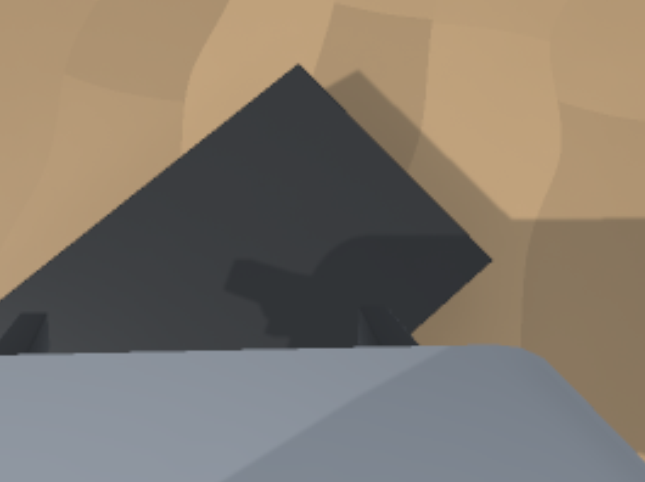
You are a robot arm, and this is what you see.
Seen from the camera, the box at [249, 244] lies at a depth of 23.2 centimetres.
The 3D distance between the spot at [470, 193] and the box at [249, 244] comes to 9.8 centimetres.
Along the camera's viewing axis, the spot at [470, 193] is 28.2 centimetres out.
